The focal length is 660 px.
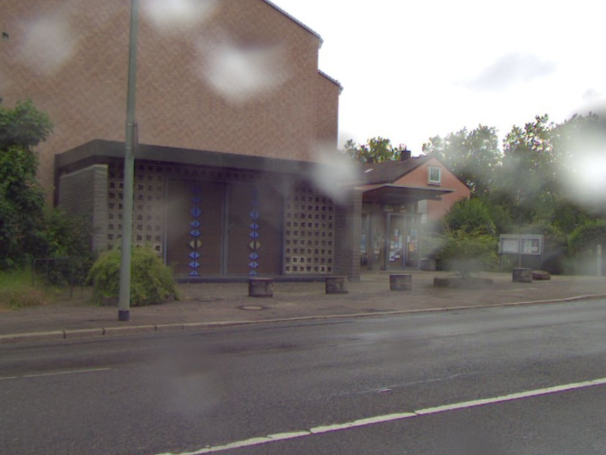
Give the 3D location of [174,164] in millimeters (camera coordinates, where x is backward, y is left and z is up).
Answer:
(-21272, 4154, 1947)

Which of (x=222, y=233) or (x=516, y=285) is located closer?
(x=516, y=285)

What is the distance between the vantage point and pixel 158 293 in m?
14.2

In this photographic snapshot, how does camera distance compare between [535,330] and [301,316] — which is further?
[301,316]

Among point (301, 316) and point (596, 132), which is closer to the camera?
point (301, 316)

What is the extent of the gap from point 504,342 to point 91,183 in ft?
43.7

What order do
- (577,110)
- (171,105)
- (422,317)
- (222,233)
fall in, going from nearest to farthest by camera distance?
(422,317), (222,233), (171,105), (577,110)

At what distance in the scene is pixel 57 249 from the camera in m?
17.4

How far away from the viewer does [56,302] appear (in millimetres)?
13488

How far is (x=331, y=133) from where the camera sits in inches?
1268

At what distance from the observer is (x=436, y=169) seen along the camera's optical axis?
189 feet

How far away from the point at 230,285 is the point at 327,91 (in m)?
16.4

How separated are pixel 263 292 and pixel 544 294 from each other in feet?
23.7

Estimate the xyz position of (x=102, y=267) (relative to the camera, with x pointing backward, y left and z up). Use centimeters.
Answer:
(-1412, 430, -82)

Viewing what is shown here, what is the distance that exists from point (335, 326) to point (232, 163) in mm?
11510

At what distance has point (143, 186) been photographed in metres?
20.7

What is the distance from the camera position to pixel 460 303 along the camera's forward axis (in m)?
15.1

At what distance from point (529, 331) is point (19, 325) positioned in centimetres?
792

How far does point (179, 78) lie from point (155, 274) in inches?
499

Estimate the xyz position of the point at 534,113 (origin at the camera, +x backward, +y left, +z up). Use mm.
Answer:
(-72110, -25059, 11856)

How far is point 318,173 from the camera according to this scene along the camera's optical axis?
79.5ft

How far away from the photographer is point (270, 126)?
2740 centimetres

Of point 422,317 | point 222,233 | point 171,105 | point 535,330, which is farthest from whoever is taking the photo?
point 171,105
